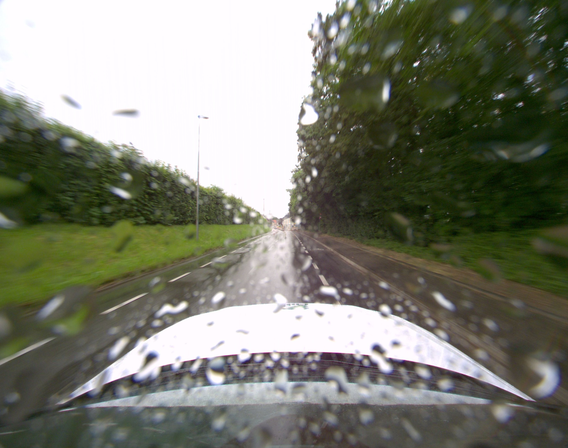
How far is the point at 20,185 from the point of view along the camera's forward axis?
21.1 ft

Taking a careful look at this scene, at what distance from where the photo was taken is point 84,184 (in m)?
8.20

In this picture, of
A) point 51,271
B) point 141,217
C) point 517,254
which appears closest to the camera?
point 517,254

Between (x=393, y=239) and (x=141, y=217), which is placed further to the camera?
(x=141, y=217)

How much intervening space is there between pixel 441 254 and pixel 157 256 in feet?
32.5

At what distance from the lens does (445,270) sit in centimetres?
590

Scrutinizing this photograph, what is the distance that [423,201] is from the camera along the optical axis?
22.8 feet

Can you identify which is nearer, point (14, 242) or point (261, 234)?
point (14, 242)

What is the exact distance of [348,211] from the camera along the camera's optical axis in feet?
47.9

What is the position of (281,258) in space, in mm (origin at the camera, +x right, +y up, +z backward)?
(-265, -1559, -9403)

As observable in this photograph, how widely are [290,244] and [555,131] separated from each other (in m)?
13.0

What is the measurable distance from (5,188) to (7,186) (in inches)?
7.7

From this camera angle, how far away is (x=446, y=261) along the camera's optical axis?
6581mm

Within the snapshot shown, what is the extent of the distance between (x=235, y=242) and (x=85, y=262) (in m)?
12.7

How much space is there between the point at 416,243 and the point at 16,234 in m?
13.1

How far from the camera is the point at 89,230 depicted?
25.6 ft

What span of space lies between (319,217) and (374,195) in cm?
1899

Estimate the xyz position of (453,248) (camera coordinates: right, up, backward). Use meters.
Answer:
(5.08, -0.79, -6.54)

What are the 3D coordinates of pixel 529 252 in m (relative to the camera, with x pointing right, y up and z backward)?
(5.10, -0.61, -4.48)

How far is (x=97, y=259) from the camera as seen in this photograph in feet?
21.0

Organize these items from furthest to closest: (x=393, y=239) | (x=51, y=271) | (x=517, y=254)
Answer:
(x=393, y=239)
(x=51, y=271)
(x=517, y=254)

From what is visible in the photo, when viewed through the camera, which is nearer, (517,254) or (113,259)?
(517,254)

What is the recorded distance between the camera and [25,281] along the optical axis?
4433 millimetres
